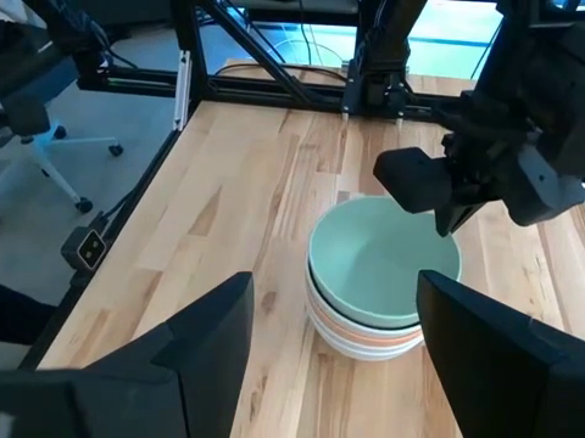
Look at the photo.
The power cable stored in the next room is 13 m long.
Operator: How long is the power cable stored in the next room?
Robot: The power cable stored in the next room is 13 m long.
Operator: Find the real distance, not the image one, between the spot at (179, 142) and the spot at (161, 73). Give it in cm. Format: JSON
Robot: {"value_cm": 23.3}
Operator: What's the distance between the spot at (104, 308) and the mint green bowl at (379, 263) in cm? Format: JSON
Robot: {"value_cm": 36.4}
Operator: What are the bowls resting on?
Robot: The bowls are resting on a wooden tabletop.
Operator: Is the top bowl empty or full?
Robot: Empty
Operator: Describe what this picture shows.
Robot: A stack of bowls with a green one on top sits on a wooden table, with dark gripper fingers in the foreground and another robot arm at the right.
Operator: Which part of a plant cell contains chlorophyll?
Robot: The chloroplast
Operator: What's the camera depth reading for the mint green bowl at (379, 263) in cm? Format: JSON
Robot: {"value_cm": 41.1}
